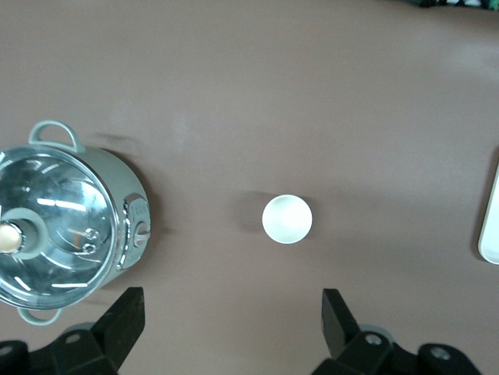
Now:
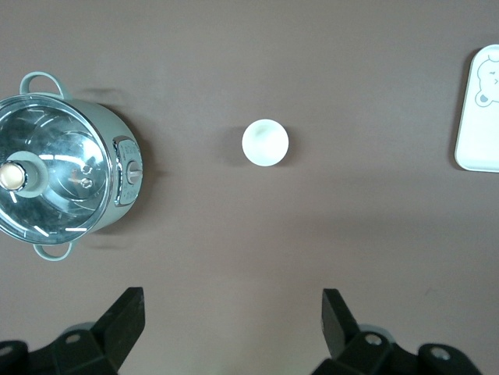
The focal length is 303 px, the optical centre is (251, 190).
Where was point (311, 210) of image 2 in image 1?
[324, 286]
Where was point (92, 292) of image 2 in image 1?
hidden
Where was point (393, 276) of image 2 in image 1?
hidden
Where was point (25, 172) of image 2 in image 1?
[22, 233]
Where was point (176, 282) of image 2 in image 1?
[169, 348]
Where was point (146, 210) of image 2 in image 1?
[146, 268]
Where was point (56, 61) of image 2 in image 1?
[71, 101]
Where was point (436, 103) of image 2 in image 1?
[462, 190]
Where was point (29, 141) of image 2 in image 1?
[28, 188]
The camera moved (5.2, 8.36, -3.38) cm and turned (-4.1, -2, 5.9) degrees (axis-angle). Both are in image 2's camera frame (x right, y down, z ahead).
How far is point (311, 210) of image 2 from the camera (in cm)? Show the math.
Match in image 1: (324, 286)
Lens distortion: small
Without the rotation = (324, 286) rotated by (4.1, 2, -5.9) degrees = (342, 255)
Shift in y = 255 - 210 = 45 px
Pixels from centre = 255 - 190 = 65 px
Depth = (focal length * move down - pixels from centre * move ahead) / shift = (303 * 8.36 - 65 * (-3.38)) / 45 = (2533.08 - (-219.7)) / 45 = 2752.78 / 45 = 61.2 cm
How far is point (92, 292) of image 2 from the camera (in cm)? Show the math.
Match in image 1: hidden, so can't triangulate
Depth ≈ 65.9 cm
